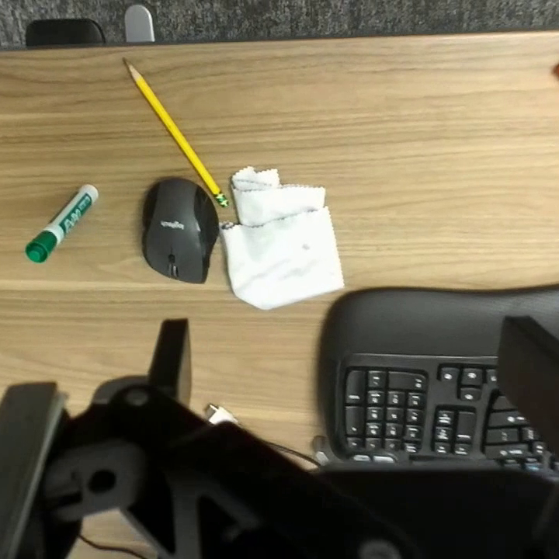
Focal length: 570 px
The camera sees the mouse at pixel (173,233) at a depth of 49.0 cm.
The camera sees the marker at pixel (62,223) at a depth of 45.7 cm.
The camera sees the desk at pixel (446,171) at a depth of 46.9 cm.
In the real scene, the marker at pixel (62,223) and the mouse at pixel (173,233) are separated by 9.1 cm, point to point.
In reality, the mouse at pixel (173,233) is 6.7 cm wide.
